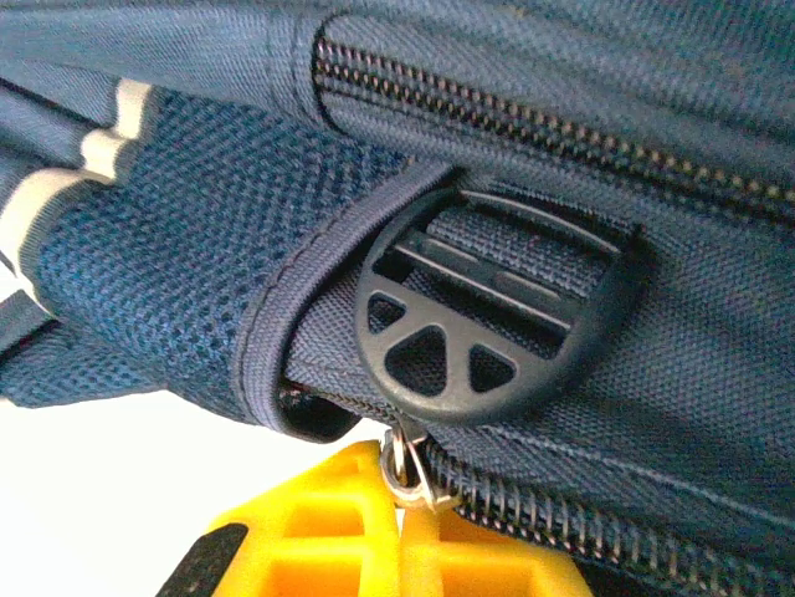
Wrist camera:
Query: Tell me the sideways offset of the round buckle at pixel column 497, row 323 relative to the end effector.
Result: Maybe 13 mm right.
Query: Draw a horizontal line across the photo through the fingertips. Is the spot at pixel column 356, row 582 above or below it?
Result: The spot at pixel column 356, row 582 appears below the fingertips in the photo.
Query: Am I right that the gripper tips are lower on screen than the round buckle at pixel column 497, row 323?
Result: Yes.
